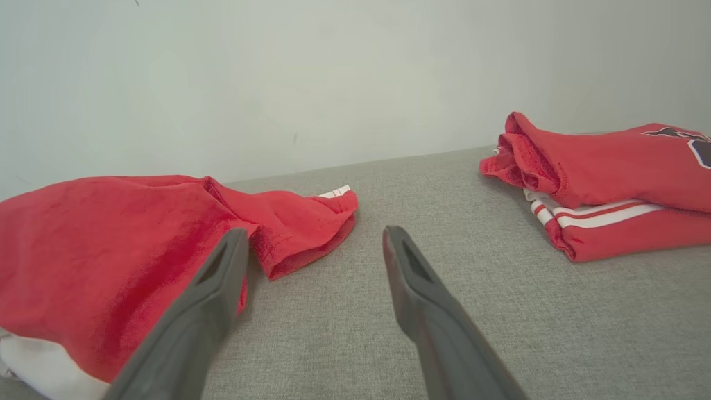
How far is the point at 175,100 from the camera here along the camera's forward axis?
57.4cm

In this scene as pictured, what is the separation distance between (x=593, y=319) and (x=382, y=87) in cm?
46.0

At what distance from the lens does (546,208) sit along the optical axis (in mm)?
262

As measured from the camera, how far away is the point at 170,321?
69mm

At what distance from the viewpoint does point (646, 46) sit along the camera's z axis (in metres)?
0.550

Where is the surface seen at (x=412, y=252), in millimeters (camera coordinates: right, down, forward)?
(16, 15, 100)

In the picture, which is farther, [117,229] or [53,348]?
[117,229]

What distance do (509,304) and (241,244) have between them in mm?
175

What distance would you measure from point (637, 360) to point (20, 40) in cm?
86.0

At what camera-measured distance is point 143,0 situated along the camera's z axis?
1.684 ft

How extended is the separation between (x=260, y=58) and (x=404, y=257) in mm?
540

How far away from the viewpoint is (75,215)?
0.195 meters

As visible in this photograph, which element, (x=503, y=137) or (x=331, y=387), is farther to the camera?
(x=503, y=137)

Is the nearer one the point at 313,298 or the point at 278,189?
the point at 313,298

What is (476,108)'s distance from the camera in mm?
590

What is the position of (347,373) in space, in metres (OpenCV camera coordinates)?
(-0.004, 0.095, 0.180)

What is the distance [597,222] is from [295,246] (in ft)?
0.699

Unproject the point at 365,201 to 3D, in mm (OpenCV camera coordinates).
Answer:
(9, 1, 341)

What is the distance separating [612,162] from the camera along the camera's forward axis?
0.924ft

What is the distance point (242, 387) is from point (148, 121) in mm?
567

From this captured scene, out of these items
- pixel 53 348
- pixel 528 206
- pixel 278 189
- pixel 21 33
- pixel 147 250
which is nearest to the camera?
pixel 53 348

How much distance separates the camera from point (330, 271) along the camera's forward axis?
0.826 ft

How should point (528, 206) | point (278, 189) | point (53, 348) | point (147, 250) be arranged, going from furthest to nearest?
point (278, 189) → point (528, 206) → point (147, 250) → point (53, 348)
